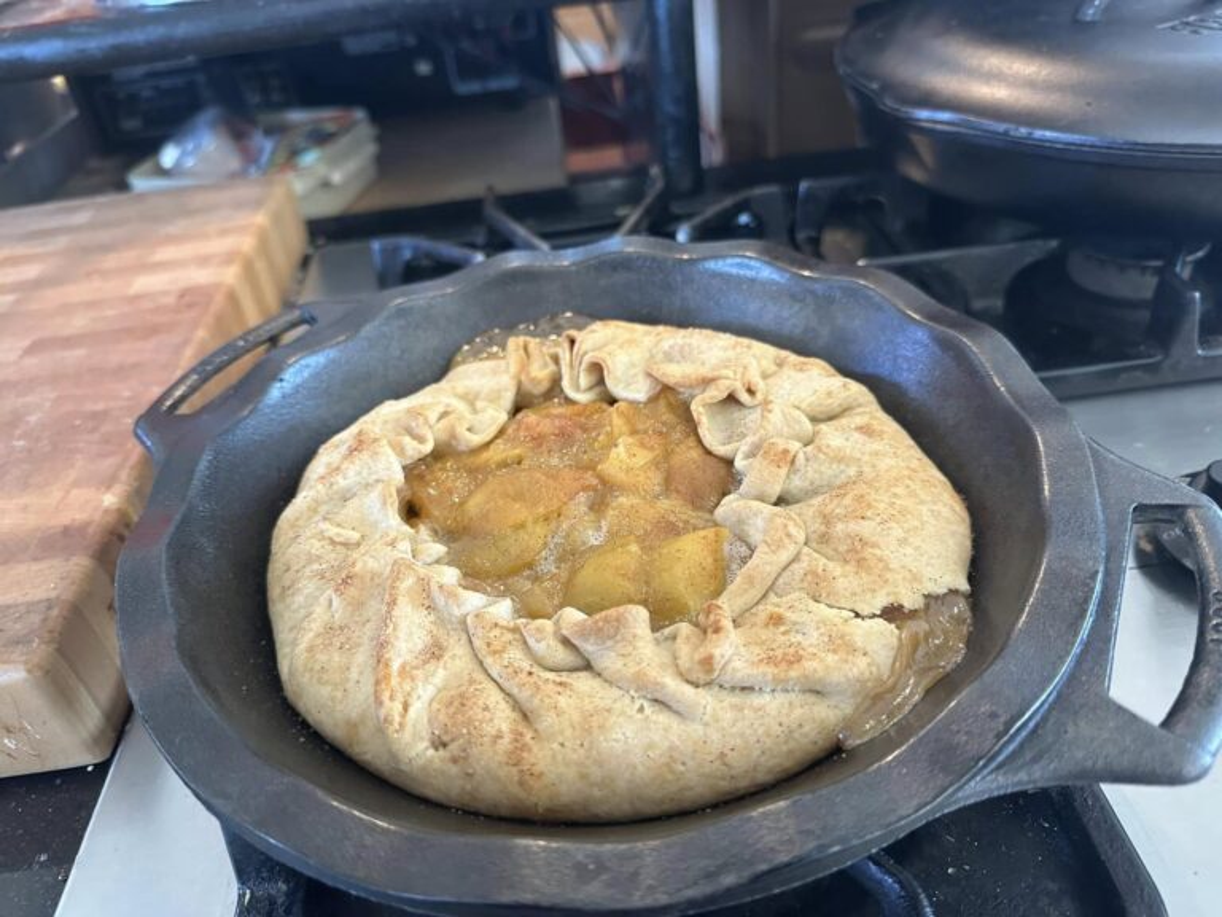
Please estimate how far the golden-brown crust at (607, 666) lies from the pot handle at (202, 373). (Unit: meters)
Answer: 0.223 m or so.
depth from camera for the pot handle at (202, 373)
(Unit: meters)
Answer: Its depth is about 0.510 m.
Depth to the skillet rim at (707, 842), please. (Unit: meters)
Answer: The depth is 0.333 m.
